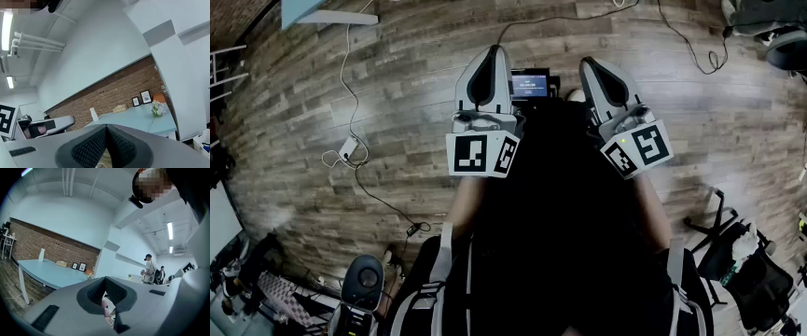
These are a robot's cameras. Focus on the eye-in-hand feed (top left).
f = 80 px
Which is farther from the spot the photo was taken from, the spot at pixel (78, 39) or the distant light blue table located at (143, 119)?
The spot at pixel (78, 39).

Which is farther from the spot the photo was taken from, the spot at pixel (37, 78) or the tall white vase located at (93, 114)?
The spot at pixel (37, 78).

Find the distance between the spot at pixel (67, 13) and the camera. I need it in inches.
Maybe 57.4 inches.

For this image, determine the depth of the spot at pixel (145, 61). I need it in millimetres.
Roughly 1163 millimetres from the viewpoint.

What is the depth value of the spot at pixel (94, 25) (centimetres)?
Somewhere near 146.5 centimetres.

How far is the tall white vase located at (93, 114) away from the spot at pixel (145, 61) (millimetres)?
The distance is about 1234 millimetres.

